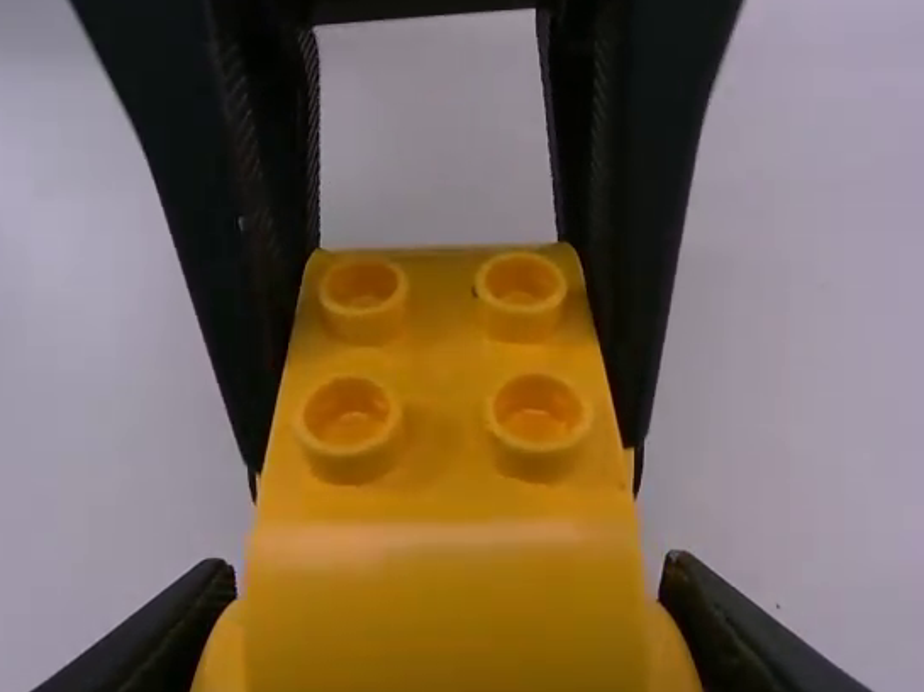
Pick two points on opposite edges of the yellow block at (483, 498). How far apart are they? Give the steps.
Real size ≈ 3.3 cm
Endpoints: (259, 504), (632, 495)
Size in the image = √((632 - 259)² + (504 - 495)²) = 373 px
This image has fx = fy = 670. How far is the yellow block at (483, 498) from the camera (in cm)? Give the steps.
Distance = focal length × real size / size in the image = 670 × 3.3 / 373 = 5.9 cm
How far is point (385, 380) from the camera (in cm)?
6.8
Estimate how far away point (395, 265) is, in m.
0.078
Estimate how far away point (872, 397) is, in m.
0.136
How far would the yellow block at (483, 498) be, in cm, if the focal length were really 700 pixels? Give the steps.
Distance = focal length × real size / size in the image = 700 × 3.3 / 373 = 6.2 cm
